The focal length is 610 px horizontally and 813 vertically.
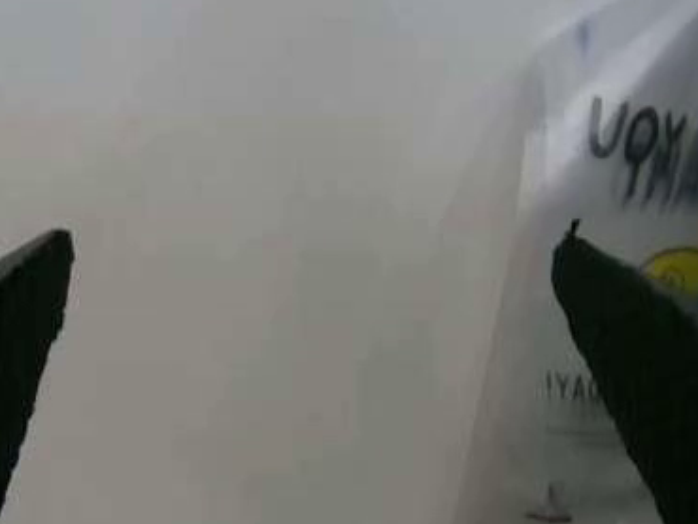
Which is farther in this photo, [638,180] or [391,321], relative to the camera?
[391,321]

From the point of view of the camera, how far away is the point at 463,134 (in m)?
0.49

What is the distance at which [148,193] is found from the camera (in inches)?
19.25

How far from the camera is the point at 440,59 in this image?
473 millimetres

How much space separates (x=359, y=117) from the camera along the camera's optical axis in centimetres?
48.0

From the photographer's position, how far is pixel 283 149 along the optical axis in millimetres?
484

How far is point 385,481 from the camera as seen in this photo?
0.56 metres

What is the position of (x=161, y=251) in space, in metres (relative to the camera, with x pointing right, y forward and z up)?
(-0.159, 0.501, 0.006)

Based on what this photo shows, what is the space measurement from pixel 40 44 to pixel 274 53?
18.9 centimetres

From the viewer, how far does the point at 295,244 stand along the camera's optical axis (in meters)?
0.50

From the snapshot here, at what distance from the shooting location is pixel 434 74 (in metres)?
0.47

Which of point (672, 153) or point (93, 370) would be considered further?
point (93, 370)

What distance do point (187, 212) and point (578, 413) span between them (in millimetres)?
323

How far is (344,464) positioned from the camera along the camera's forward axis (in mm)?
550

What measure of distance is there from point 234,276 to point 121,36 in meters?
0.17

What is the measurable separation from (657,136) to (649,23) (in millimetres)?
56

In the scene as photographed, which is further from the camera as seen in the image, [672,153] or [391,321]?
[391,321]

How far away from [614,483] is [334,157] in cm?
29.0

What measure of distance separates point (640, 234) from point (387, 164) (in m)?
0.18

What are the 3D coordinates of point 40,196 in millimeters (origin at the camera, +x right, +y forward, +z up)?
(-261, 487, 41)

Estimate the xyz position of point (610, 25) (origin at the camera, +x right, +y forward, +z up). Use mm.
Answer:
(178, 449, 123)
